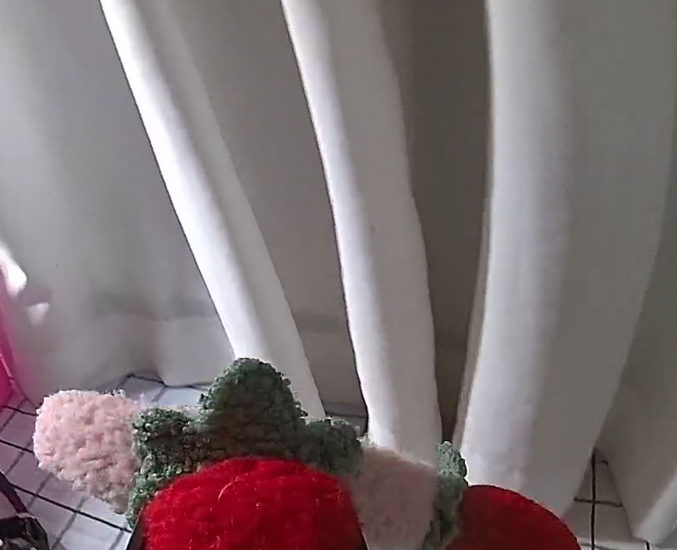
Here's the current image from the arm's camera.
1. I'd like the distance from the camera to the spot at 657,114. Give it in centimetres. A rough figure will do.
20 cm.
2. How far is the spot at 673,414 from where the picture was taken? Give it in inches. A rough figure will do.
11 in.
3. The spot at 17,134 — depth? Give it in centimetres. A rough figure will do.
34 cm.
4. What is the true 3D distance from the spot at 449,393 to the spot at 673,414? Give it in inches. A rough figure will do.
6 in.
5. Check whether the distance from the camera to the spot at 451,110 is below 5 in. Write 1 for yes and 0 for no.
0
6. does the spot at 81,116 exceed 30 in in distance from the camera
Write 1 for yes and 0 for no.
0
